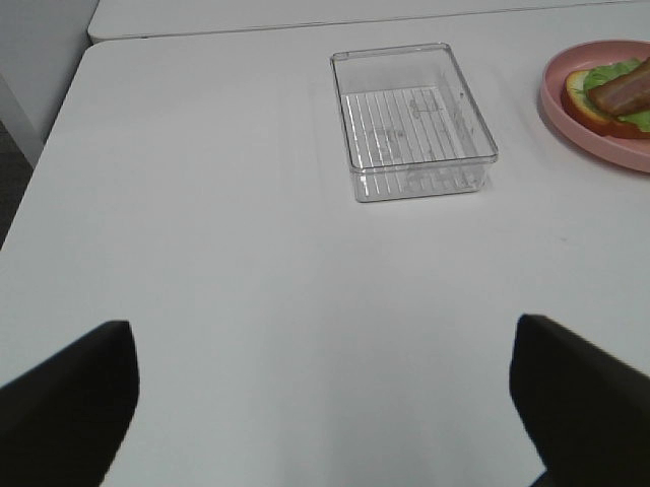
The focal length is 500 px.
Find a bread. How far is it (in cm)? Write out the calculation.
Pixel: (576, 103)
Edge pixels: (565, 79), (622, 137)
Apparent size = √((622 − 565)² + (137 − 79)²) = 81 px
Actual size ≈ 9.1 cm
Depth = focal length × actual size ÷ apparent size = 500 × 9.1 ÷ 81 = 56.2 cm
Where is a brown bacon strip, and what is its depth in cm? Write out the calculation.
Pixel: (624, 95)
Edge pixels: (618, 77), (636, 110)
Apparent size = √((636 − 618)² + (110 − 77)²) = 38 px
Actual size ≈ 3.7 cm
Depth = focal length × actual size ÷ apparent size = 500 × 3.7 ÷ 38 = 48.7 cm
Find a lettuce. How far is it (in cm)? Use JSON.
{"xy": [599, 75], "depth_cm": 54.5}
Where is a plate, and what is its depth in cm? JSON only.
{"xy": [631, 152], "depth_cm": 47.5}
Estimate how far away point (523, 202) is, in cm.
47.5
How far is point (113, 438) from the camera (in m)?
0.107
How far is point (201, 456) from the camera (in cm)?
33.7
